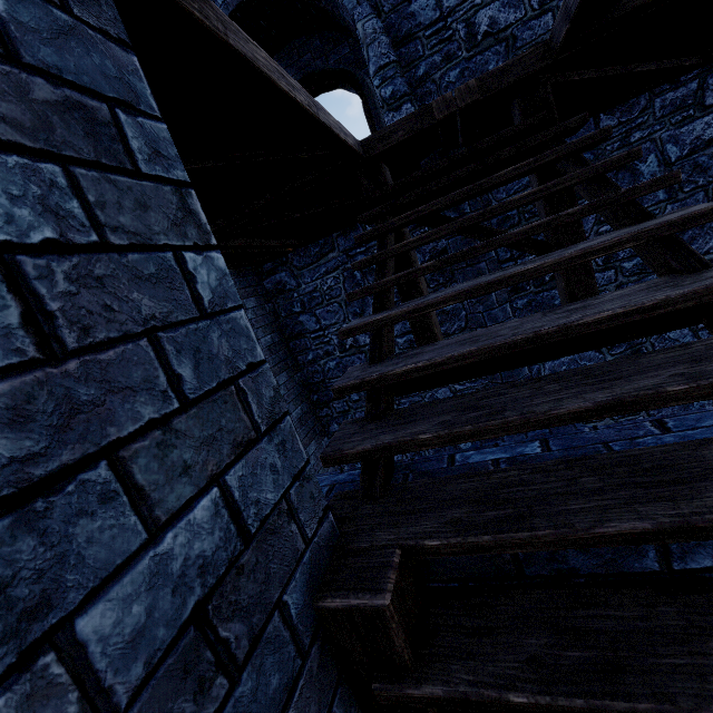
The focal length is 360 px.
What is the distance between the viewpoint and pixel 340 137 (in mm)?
2520

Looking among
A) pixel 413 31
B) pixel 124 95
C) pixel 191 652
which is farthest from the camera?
pixel 413 31

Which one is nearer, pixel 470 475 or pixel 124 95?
pixel 124 95

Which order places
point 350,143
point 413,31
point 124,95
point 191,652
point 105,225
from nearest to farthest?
point 191,652 → point 105,225 → point 124,95 → point 350,143 → point 413,31

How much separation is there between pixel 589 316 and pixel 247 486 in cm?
136

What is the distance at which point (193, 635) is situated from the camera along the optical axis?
27.6 inches

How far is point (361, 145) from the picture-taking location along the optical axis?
3.11m

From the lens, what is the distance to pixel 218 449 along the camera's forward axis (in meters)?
0.88

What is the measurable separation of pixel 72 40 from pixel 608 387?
5.78ft

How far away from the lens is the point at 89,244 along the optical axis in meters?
0.73

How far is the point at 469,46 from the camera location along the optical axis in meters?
5.01

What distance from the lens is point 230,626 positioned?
0.78 m

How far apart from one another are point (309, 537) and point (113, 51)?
145 cm

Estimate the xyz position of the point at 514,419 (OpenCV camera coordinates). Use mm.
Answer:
(547, 218, 1237)

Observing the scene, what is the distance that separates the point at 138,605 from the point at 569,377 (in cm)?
147

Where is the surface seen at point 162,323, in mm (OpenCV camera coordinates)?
(-454, -77, 833)

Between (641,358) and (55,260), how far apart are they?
1747mm

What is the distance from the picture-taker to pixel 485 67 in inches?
198

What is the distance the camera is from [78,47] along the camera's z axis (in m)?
0.83

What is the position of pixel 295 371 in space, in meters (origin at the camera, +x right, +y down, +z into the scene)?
(-1.23, 0.30, 7.21)

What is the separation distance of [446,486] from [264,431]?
0.71m

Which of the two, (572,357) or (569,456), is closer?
(569,456)
